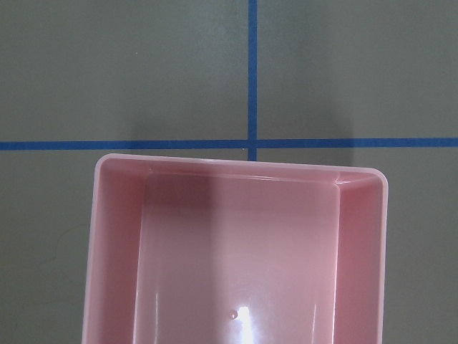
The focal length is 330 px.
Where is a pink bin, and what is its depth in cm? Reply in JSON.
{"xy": [212, 251], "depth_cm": 37.5}
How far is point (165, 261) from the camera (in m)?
0.378
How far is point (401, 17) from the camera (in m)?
0.375
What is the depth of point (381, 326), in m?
0.265
